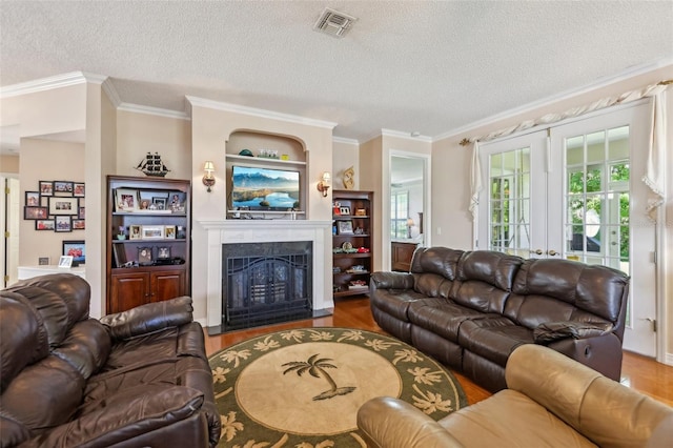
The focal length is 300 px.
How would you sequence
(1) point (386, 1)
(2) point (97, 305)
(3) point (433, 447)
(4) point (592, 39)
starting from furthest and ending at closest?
(2) point (97, 305) > (4) point (592, 39) > (1) point (386, 1) > (3) point (433, 447)

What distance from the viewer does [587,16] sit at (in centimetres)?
224

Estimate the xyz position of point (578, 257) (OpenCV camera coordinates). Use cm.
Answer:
(283, 39, 348)

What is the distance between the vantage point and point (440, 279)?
3.56 m

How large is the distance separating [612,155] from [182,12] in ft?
14.2

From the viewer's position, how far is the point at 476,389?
2340 mm

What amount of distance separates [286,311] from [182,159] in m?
2.68

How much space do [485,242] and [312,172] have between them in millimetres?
2825

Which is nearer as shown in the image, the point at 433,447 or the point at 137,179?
the point at 433,447

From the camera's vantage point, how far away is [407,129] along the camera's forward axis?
5.05 metres

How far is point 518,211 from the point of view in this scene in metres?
4.10

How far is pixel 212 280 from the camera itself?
384 cm

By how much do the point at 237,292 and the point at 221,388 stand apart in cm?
178

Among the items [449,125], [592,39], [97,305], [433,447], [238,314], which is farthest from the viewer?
[449,125]

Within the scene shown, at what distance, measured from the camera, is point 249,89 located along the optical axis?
11.5ft

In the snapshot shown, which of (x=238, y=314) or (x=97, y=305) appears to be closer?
(x=97, y=305)

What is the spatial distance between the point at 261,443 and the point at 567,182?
4113mm

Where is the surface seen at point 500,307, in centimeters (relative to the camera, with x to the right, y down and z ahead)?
(157, 80, 286)

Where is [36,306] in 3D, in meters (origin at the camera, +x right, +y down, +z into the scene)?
(-1.55, 0.43, 1.54)

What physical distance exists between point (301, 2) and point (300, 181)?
276cm

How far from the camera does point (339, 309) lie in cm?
462

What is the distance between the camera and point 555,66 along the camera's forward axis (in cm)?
298
